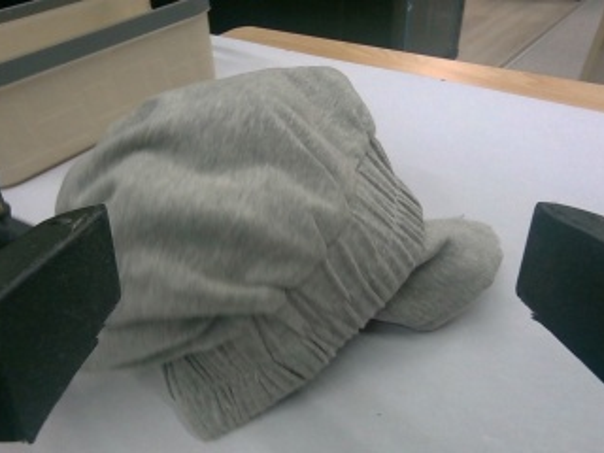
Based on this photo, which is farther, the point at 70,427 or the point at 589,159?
the point at 589,159

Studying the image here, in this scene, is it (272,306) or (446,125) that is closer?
(272,306)

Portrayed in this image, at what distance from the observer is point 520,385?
0.568 ft

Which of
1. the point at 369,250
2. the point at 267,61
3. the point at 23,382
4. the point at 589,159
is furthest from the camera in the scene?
the point at 267,61

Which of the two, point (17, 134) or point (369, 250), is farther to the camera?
point (17, 134)

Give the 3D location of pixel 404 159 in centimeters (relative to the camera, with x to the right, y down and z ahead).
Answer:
(7.6, -4.9, 30.5)

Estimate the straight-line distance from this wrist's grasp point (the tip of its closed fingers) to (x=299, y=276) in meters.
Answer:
0.044

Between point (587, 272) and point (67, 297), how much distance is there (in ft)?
0.308

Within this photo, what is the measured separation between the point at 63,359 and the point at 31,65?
1.007 feet

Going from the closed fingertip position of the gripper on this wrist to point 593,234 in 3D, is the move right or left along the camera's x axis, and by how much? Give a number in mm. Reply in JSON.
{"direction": "right", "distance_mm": 48}

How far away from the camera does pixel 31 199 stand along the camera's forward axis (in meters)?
0.309

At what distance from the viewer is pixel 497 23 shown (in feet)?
8.363

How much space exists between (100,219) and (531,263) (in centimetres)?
9.2

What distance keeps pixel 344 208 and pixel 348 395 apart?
0.266 feet

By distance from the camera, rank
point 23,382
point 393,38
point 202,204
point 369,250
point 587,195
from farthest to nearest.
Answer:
point 393,38 > point 587,195 > point 369,250 > point 202,204 > point 23,382

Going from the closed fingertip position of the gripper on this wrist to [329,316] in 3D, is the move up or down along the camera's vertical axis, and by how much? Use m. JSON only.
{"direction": "down", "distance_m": 0.028}

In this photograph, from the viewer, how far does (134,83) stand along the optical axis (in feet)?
1.182

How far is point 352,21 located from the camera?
1433 millimetres

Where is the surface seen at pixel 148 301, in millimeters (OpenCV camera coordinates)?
(-55, 27, 145)

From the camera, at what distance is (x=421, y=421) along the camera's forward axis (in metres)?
0.166

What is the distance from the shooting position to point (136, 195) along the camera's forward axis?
0.474 ft

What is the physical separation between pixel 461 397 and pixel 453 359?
0.017 metres

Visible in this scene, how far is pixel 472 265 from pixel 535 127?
7.89 inches

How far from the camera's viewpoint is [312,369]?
0.561ft

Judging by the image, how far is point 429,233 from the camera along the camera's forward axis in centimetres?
18.4

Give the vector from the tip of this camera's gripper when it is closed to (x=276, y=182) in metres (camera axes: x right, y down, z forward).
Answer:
(-0.014, -0.025, 0.039)

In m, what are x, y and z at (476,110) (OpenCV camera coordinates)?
(0.147, -0.098, 0.350)
